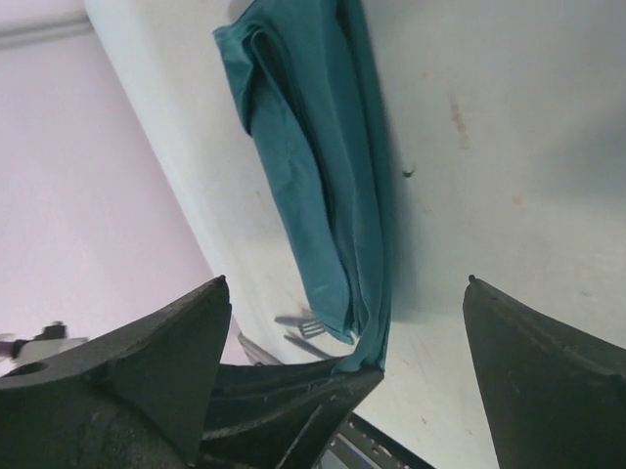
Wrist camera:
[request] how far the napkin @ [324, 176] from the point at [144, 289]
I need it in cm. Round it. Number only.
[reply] 76
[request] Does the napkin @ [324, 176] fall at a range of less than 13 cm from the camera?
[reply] no
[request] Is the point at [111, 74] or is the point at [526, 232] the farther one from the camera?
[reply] point at [111, 74]
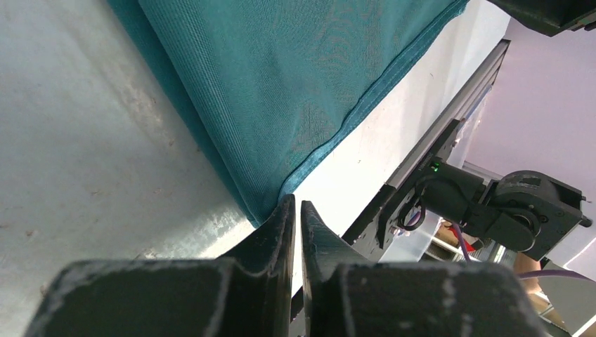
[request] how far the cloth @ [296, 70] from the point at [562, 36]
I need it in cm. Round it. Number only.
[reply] 55
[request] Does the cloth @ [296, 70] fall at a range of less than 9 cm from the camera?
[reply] no
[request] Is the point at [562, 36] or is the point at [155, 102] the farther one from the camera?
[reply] point at [562, 36]
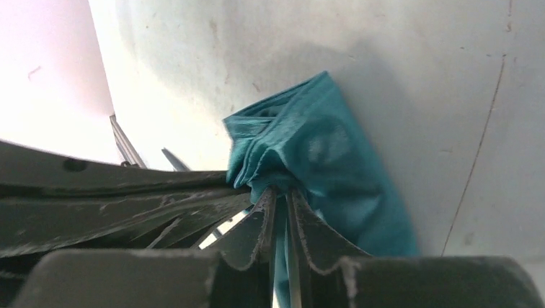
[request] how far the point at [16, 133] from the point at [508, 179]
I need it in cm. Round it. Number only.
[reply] 83
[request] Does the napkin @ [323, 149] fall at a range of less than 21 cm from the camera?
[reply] yes
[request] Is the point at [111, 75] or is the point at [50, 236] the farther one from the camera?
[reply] point at [111, 75]
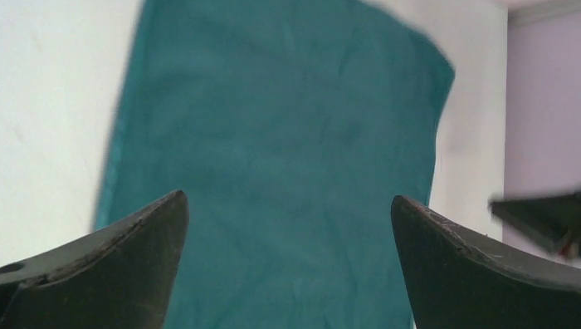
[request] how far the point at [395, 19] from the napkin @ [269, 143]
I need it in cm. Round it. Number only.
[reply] 27
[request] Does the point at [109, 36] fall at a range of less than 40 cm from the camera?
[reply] yes
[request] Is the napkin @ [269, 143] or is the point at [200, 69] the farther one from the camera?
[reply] napkin @ [269, 143]
